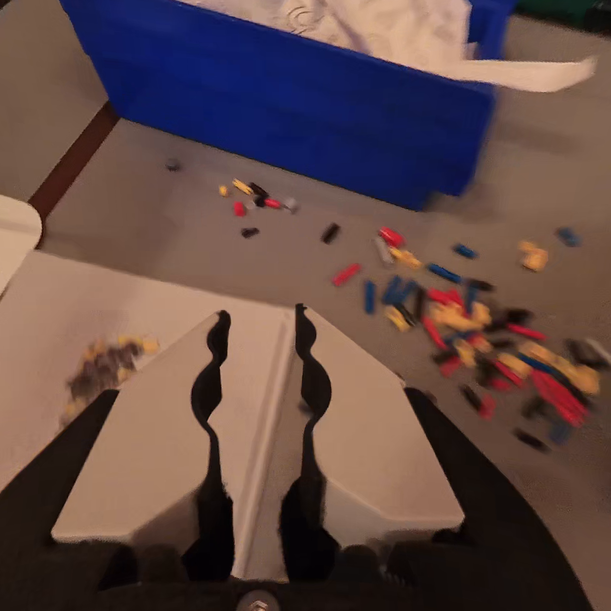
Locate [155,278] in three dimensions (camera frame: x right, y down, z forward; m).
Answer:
(-0.106, -0.018, 0.260)

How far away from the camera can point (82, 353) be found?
225 mm

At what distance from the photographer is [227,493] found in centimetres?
19.9

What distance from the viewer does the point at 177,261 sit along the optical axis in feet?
0.88

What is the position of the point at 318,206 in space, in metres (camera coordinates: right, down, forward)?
(0.007, -0.075, 0.310)

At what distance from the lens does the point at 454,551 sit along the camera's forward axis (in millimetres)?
60

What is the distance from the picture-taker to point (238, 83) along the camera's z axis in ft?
0.87

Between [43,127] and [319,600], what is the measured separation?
1.289 ft

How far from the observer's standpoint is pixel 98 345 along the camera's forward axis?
229mm

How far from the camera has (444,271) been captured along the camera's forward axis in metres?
0.29

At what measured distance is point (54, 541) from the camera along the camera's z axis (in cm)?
5.4

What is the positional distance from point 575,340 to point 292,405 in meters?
0.20

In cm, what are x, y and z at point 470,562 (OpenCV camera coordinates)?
(2.5, 4.0, 5.8)

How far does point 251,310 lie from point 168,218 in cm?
10.0

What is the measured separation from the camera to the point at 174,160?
1.017 ft
